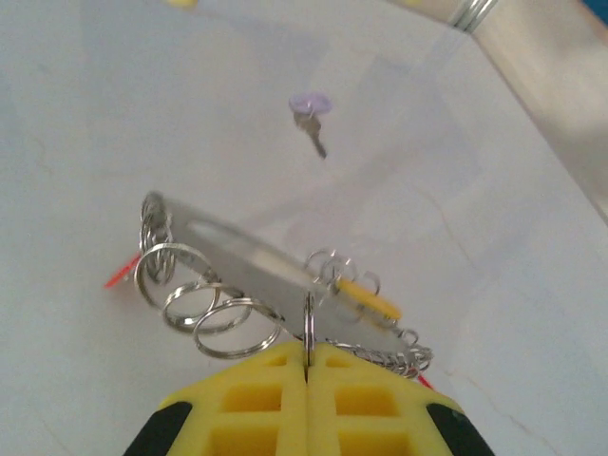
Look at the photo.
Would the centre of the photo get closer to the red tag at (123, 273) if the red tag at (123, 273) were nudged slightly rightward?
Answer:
yes
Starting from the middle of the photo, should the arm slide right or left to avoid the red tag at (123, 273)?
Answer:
right
